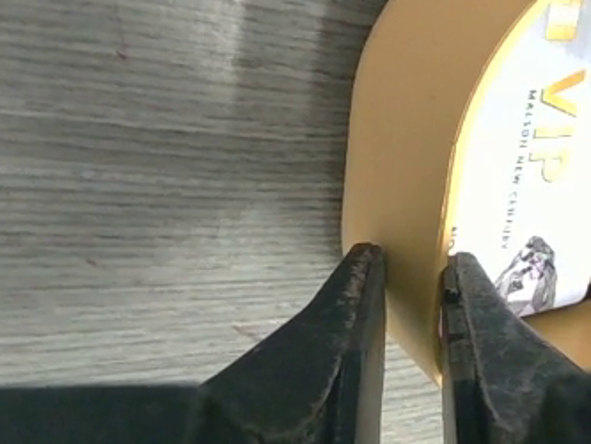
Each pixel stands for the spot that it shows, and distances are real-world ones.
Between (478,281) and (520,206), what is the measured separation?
64mm

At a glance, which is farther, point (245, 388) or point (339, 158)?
point (339, 158)

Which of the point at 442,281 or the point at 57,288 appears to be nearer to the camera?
the point at 442,281

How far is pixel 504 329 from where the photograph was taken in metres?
0.096

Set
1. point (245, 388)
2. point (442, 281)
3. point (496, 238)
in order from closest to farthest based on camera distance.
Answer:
point (245, 388) < point (442, 281) < point (496, 238)

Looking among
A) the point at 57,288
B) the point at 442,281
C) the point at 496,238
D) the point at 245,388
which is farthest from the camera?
the point at 496,238

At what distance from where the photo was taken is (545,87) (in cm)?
16.4

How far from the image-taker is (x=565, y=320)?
0.195 m

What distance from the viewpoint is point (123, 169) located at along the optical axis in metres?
0.145

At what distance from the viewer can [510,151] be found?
0.546ft

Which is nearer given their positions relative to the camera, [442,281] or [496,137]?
[442,281]

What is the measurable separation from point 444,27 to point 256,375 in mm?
72

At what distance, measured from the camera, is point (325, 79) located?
0.155m

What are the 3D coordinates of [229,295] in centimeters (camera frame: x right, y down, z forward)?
(-1.3, 1.5, 16.8)

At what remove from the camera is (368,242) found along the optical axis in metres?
0.151

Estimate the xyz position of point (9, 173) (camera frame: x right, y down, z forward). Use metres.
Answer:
(-0.047, -0.008, 0.137)

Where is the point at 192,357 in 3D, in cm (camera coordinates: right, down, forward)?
(-2.1, 2.9, 17.1)

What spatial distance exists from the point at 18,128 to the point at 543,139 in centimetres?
10.8

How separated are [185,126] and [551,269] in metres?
0.099

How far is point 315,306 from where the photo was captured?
0.109 meters

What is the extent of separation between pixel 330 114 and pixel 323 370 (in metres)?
0.082

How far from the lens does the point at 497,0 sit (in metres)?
0.121

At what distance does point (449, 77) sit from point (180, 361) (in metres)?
0.085
